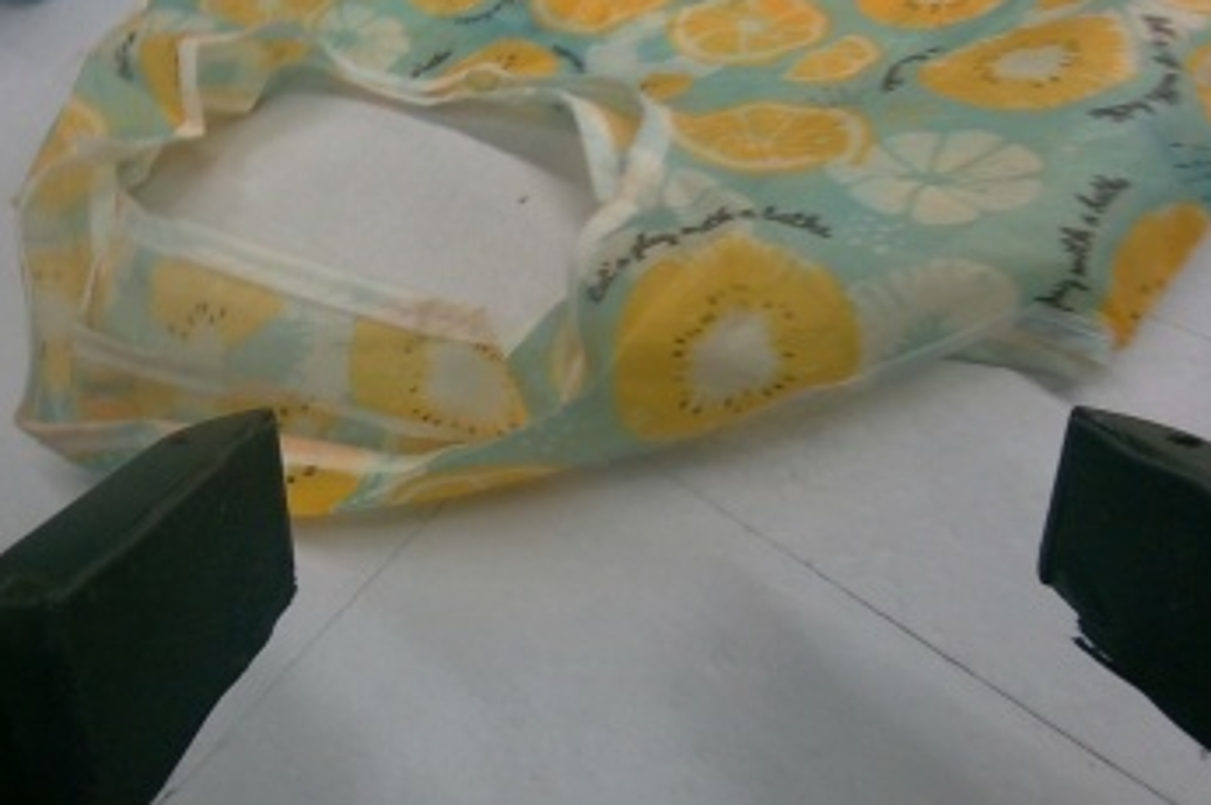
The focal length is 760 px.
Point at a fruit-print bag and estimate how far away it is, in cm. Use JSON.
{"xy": [922, 155], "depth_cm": 17.0}
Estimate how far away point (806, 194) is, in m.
0.16
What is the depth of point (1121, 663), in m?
0.08
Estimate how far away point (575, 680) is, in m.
0.14
